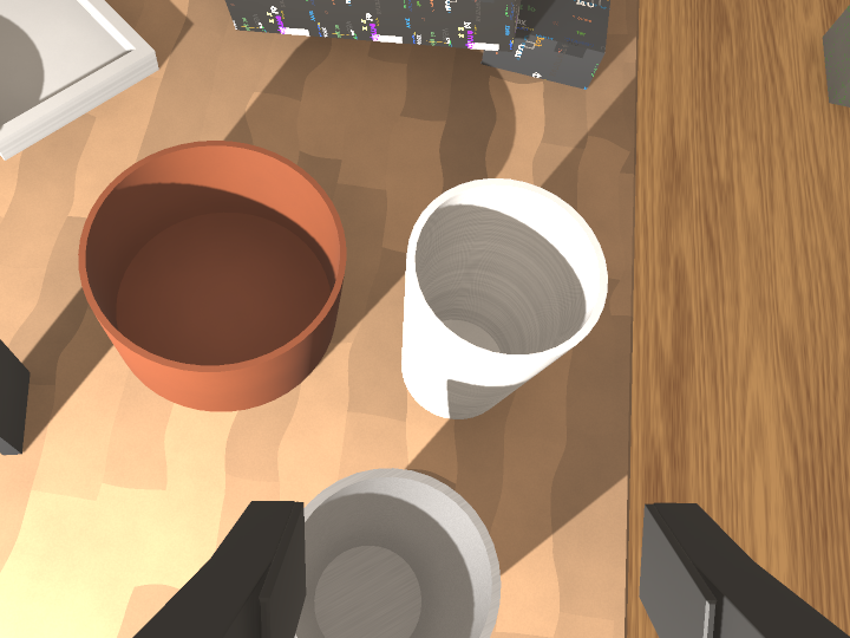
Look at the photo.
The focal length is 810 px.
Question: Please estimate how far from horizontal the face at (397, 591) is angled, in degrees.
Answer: 0

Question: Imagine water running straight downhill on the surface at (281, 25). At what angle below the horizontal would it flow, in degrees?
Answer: 90

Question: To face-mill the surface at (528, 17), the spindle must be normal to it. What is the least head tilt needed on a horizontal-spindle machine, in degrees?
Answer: 90

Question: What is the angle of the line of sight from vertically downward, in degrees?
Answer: 25

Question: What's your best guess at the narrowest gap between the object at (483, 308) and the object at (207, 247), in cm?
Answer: 2.7

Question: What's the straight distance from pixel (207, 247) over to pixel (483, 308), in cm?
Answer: 13.6

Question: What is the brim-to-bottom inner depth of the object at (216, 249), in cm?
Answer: 5.4

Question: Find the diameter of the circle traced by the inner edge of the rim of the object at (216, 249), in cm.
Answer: 10.1

